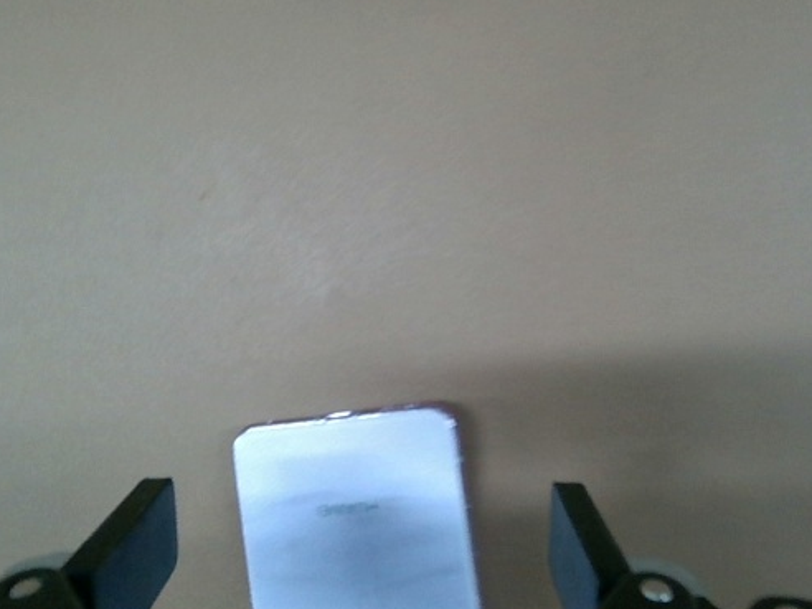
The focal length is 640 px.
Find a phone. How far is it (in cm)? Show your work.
Location: (358, 543)
Opposite edges: (246, 558), (468, 529)
Apparent span = sqrt((468 - 246)^2 + (558 - 529)^2) = 224 px
True span: about 7.5 cm
Distance from the camera = focal length * true span / apparent span = 640 * 7.5 / 224 = 21.4 cm
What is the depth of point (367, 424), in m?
0.210
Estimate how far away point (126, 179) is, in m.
0.238
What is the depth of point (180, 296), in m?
0.232
